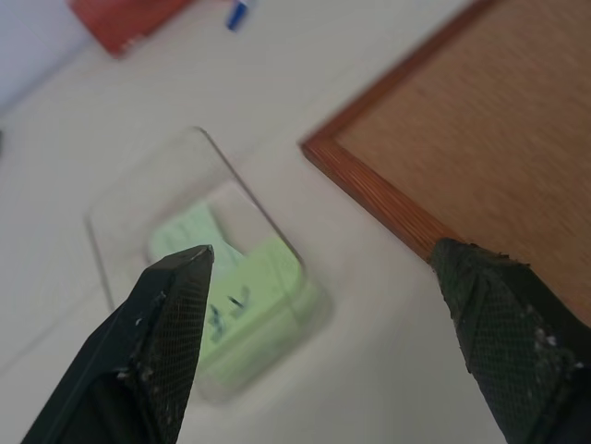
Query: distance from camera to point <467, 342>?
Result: 3 inches.
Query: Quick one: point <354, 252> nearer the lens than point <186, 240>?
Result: Yep.
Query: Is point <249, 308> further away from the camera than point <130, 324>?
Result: Yep.
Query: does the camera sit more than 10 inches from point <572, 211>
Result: Nope.
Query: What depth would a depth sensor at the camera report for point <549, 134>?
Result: 8 inches.
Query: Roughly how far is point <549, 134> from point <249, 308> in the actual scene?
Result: 8 inches.
